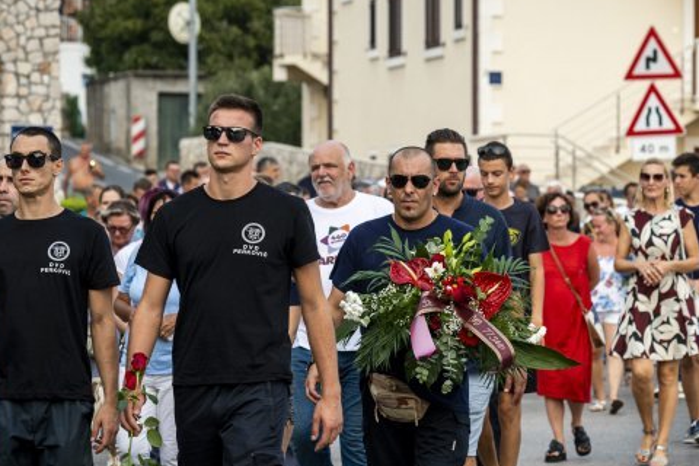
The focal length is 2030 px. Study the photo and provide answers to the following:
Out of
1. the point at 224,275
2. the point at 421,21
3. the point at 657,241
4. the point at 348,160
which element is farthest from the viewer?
the point at 421,21

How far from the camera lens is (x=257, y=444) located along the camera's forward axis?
7.38 m

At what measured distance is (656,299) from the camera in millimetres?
13705

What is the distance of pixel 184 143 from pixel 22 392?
115 ft

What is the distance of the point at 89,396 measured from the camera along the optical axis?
26.1ft

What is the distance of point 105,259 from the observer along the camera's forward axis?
8.00 meters

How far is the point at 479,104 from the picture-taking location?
39.0 m

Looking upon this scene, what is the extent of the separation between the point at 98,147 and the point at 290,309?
58.7 m

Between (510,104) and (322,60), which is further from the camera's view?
(322,60)

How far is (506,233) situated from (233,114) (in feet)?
8.35

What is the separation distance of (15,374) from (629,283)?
694cm

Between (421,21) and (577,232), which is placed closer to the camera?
(577,232)

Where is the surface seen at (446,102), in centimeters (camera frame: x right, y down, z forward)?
(195, -262, 4094)

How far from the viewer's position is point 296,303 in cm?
952

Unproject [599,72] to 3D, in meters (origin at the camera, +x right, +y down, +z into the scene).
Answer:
(4.85, -3.13, 39.43)

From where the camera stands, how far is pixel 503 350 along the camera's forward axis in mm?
8569

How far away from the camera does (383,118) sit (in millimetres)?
44695

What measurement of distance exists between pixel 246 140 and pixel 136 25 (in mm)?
57279

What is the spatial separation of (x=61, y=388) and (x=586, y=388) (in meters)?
6.87

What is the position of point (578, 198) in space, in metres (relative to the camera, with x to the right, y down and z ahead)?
(3.54, -0.53, 31.32)

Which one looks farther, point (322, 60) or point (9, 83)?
point (322, 60)

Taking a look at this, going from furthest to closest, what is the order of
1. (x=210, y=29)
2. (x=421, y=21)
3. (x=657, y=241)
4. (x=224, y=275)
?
(x=210, y=29) > (x=421, y=21) > (x=657, y=241) > (x=224, y=275)

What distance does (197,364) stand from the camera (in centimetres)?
749
